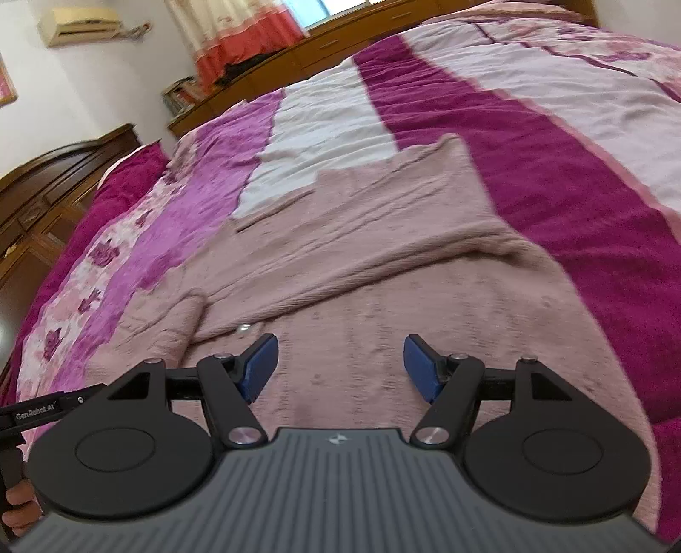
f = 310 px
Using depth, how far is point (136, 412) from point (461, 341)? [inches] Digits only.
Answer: 6.1
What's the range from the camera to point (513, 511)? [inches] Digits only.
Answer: 1.3
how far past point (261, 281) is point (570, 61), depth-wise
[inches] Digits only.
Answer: 2.4
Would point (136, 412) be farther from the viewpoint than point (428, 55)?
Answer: no
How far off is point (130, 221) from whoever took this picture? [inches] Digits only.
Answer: 38.2
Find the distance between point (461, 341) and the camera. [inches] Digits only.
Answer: 6.3
